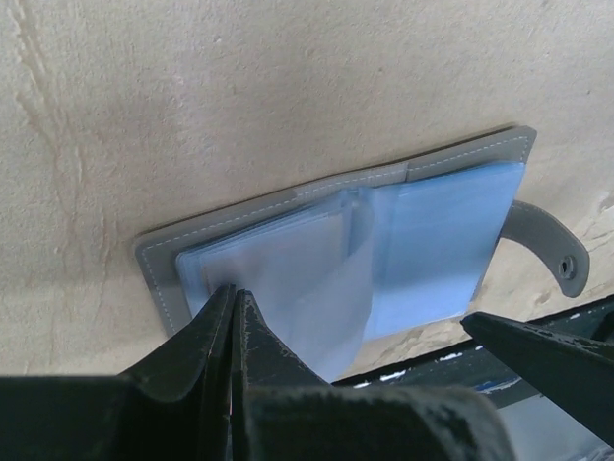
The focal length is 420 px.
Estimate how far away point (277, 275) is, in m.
0.16
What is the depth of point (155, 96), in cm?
11.4
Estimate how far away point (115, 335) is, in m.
0.17
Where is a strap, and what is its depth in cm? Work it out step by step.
Pixel: (531, 228)
Edges: (538, 257), (565, 227)
Span in the image = sqrt((565 - 538)^2 + (257 - 227)^2) = 40 px
Real span: about 1.6 cm
Distance from the camera = focal length * real span / span in the image = 420 * 1.6 / 40 = 16.8 cm
